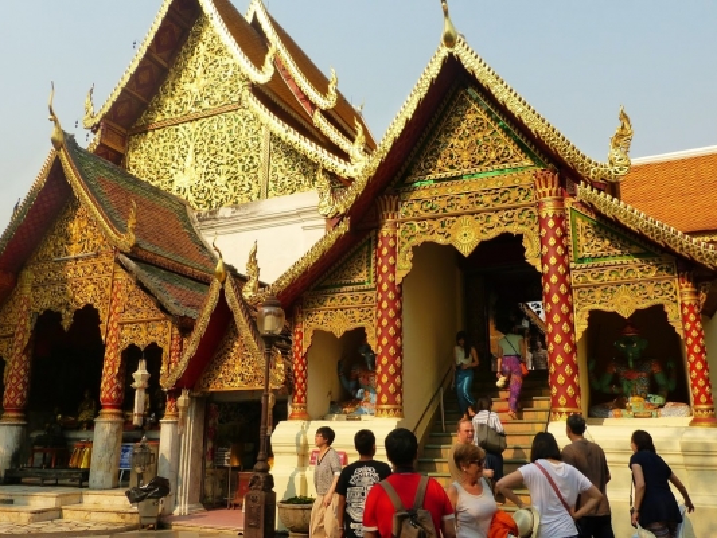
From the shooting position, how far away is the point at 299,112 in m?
12.1

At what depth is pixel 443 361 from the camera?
8380mm

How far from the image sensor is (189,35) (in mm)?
12726

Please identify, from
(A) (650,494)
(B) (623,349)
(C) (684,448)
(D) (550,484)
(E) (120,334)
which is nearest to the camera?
(D) (550,484)

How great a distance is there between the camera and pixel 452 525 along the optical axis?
246cm

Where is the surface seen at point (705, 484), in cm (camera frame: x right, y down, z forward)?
(287, 178, 528)

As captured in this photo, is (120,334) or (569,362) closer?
(569,362)

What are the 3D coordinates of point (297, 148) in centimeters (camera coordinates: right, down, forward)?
(-96, -191, 1026)

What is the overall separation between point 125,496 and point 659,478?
250 inches

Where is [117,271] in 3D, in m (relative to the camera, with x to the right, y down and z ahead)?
(-3.41, 0.03, 9.21)

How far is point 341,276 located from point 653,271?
10.5 feet

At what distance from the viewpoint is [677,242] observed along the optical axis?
5.56 m

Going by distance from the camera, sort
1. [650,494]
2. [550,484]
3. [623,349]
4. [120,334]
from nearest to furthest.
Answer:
[550,484] → [650,494] → [623,349] → [120,334]

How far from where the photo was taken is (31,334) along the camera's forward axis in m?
9.83

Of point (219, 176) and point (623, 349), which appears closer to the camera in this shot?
point (623, 349)

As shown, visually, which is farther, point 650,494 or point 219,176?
point 219,176

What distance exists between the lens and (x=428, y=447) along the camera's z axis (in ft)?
23.4

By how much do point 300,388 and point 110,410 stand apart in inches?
121

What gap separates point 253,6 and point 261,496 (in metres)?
11.4

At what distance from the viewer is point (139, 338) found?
8.76 meters

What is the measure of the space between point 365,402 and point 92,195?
16.8 feet

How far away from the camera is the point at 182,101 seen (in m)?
12.3

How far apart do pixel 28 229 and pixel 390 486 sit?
30.4 feet
